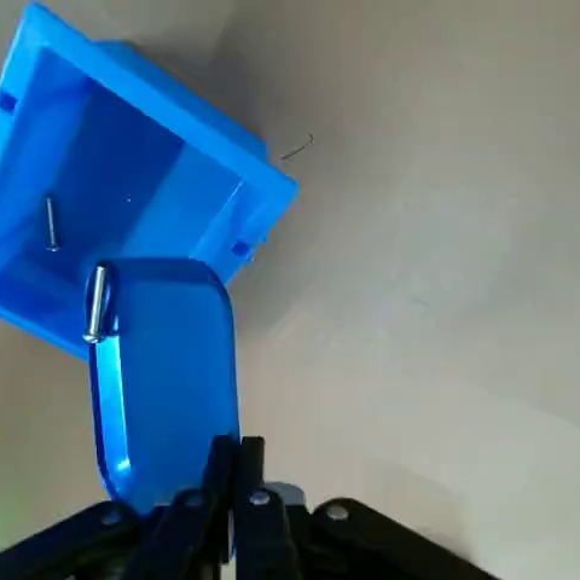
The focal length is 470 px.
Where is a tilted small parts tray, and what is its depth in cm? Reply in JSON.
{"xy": [170, 361], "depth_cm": 15.4}
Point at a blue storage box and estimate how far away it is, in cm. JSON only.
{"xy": [139, 157], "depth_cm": 25.4}
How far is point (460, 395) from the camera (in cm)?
33.1
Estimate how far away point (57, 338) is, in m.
0.269
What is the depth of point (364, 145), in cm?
24.5
